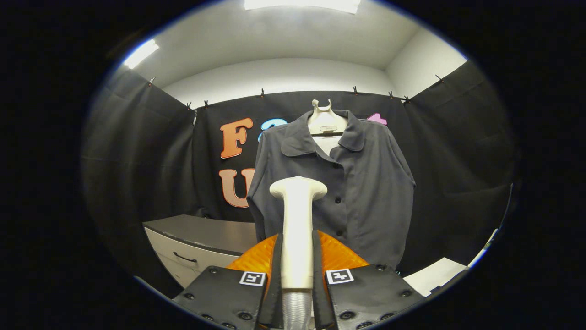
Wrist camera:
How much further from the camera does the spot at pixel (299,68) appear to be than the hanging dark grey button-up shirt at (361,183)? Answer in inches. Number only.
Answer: 38
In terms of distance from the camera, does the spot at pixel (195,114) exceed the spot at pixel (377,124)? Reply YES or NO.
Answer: YES
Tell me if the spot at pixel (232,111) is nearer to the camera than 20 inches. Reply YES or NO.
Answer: NO
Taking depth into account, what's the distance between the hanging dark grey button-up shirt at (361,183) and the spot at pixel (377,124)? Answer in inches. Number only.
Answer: 10
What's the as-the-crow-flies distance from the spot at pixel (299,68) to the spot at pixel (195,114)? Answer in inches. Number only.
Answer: 51
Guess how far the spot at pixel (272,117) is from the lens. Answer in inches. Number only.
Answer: 45
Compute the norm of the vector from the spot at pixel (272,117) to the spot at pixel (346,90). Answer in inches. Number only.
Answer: 32
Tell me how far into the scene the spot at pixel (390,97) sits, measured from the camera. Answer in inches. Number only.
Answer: 43
